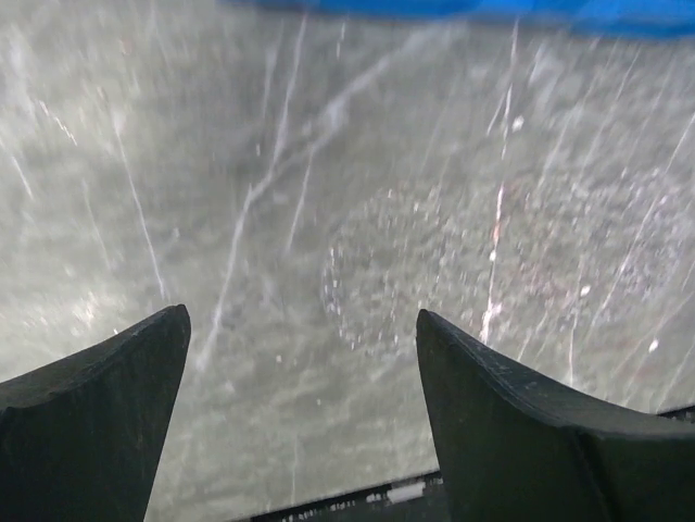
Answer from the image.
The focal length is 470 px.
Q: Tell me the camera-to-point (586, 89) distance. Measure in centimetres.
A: 31.1 cm
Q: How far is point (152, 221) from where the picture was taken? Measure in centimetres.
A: 23.9 cm
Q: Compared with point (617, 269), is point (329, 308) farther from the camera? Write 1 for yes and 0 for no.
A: 0
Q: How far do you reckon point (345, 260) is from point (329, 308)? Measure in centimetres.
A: 3.2 cm
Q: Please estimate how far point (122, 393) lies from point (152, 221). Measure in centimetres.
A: 15.9 cm
